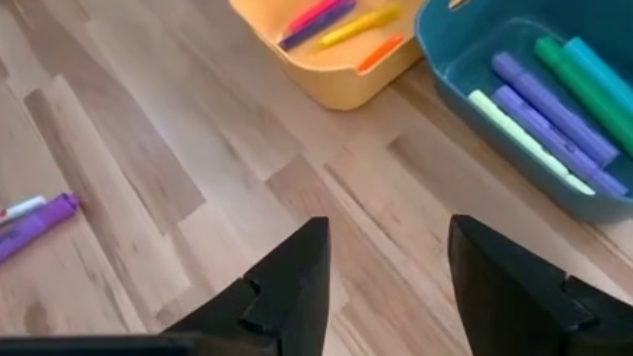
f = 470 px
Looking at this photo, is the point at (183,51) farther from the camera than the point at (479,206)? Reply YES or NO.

YES

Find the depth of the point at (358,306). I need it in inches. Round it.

approx. 13 inches

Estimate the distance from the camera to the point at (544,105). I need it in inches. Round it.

approx. 13 inches

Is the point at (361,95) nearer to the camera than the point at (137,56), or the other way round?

the point at (361,95)

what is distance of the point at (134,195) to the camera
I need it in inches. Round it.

approx. 16 inches

